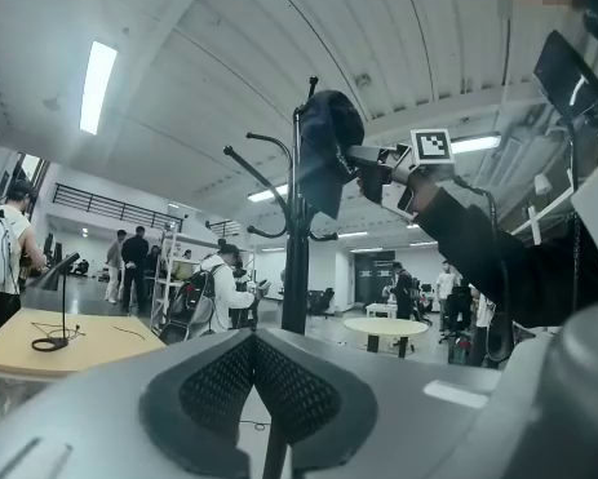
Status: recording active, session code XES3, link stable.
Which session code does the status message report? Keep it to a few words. Session code XES3
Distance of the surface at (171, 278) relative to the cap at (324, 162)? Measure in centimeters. about 333.0 cm
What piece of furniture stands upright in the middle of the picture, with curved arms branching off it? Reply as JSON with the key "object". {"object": "coat rack"}
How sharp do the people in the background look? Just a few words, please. Soft and somewhat blurry
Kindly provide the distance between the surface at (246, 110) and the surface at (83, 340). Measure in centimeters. about 230.5 cm
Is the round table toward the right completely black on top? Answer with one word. No
